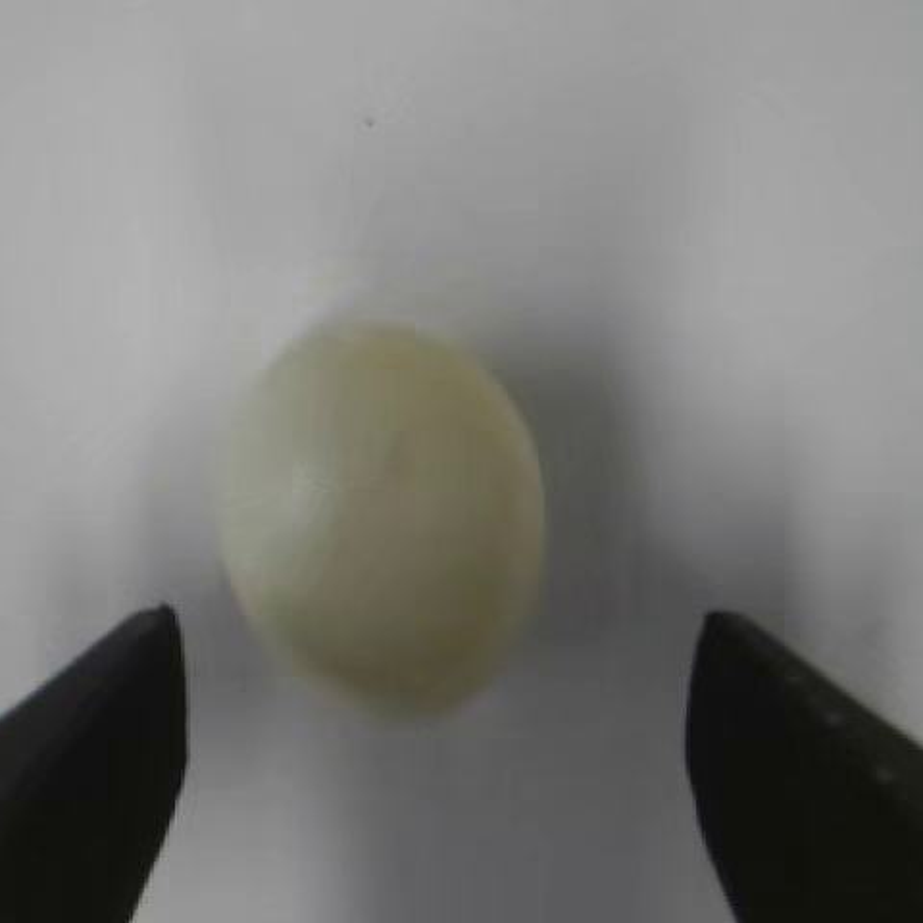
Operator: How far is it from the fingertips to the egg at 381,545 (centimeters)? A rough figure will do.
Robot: 2 centimetres from the fingertips.
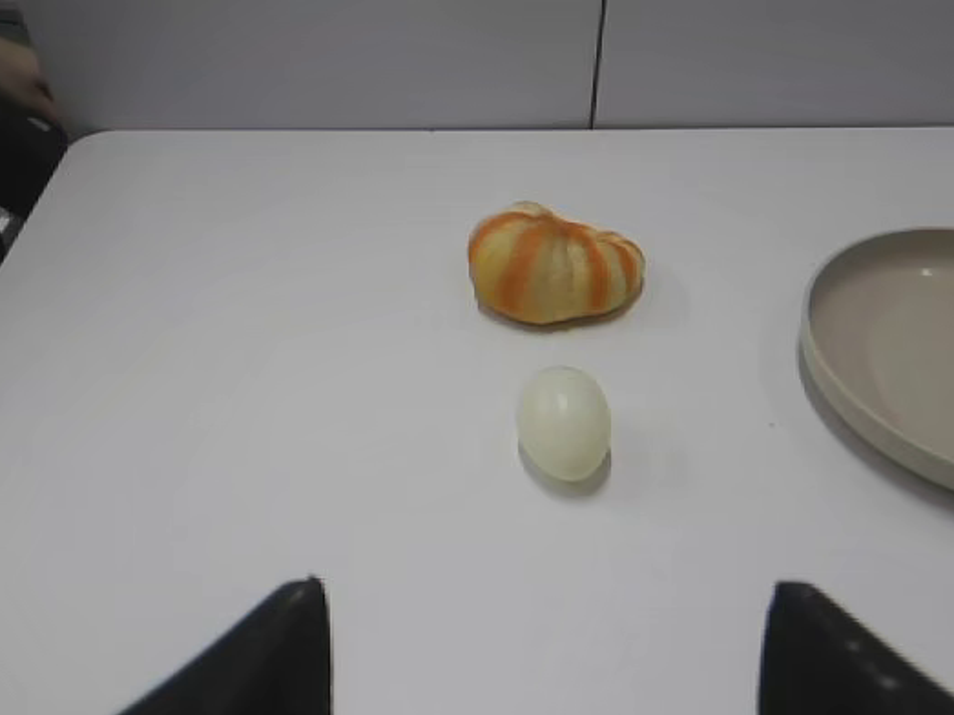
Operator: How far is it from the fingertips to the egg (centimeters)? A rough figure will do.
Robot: 31 centimetres from the fingertips.
